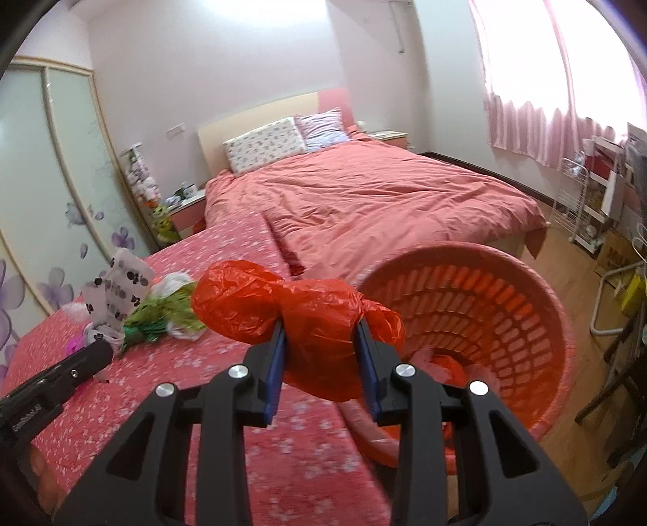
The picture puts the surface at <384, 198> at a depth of 40.7 inches.
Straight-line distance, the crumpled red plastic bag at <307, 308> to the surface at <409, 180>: 47.5 inches.
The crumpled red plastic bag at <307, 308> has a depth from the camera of 4.3 inches.
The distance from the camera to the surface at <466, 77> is 67.3 inches.
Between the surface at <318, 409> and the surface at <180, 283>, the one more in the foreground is the surface at <318, 409>.
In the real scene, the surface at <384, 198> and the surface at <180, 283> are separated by 36.2 inches, point to point.
